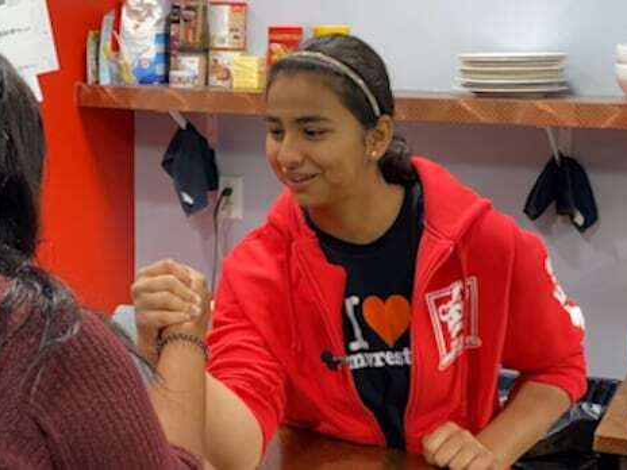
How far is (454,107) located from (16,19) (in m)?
1.05

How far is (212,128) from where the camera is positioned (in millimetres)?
3080

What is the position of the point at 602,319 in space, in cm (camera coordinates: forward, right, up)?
(277, 73, -21)

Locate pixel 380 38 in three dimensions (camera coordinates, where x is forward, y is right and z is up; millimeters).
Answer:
(2881, 177, 520)

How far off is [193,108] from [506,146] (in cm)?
81

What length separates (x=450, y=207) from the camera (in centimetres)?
164

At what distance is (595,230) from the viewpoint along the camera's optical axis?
2742 mm

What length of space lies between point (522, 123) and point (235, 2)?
2.99 ft

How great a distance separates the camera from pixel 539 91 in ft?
8.40

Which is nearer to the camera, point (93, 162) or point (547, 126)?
point (547, 126)

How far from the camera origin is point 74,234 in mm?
2966

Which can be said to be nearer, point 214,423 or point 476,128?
point 214,423

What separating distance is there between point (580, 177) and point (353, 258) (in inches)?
48.2

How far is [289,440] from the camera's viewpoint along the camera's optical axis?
1.60 m

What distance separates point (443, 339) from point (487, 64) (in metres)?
1.12

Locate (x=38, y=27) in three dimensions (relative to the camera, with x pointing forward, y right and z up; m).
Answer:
(2.65, -0.67, 0.51)

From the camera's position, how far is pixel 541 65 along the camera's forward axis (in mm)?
2564

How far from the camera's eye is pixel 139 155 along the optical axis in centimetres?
319

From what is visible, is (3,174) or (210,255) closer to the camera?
(3,174)

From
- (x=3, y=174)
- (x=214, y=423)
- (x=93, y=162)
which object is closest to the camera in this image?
(x=3, y=174)

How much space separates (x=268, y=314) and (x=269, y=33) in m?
1.40

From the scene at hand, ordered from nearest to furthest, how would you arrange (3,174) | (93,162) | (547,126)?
1. (3,174)
2. (547,126)
3. (93,162)

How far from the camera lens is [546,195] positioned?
272 centimetres
